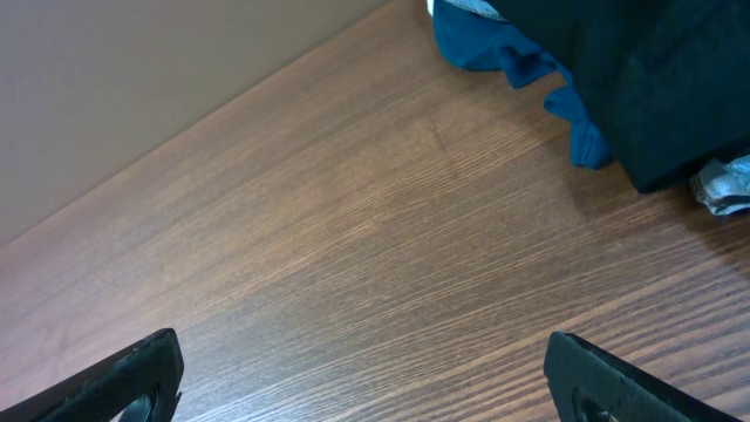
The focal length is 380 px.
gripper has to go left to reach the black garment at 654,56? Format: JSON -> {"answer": false}
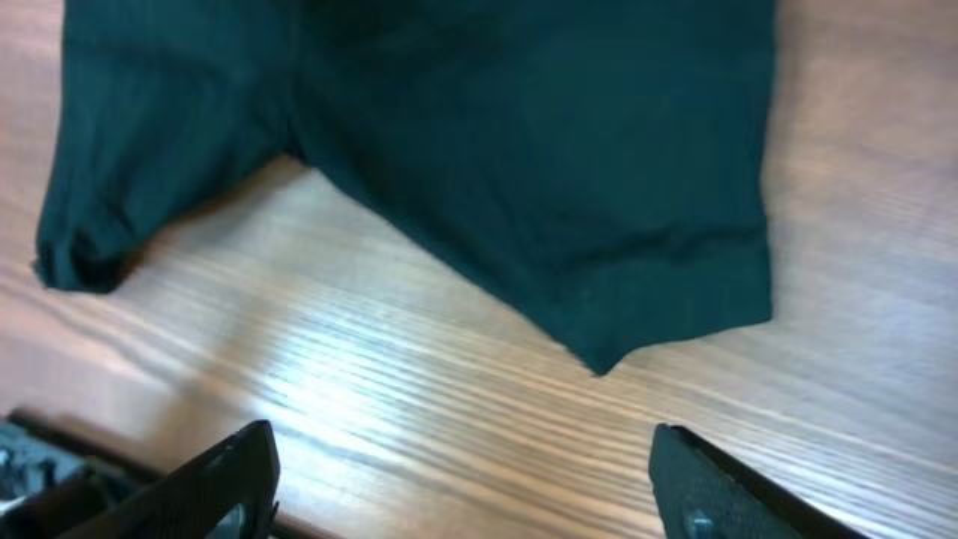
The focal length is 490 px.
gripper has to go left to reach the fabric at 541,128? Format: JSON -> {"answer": false}
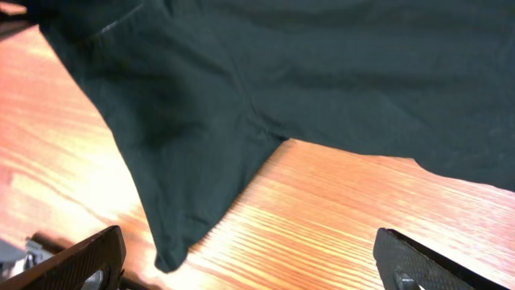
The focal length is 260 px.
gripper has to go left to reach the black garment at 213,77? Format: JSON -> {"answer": true}
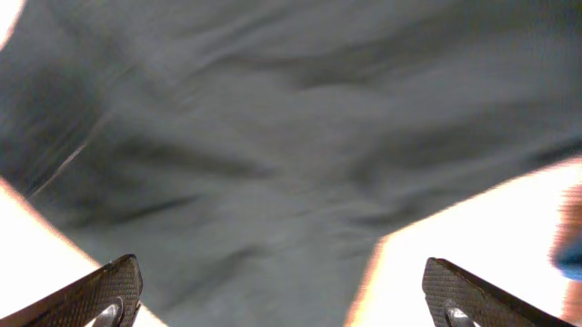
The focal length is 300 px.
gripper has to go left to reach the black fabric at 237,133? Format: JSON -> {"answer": true}
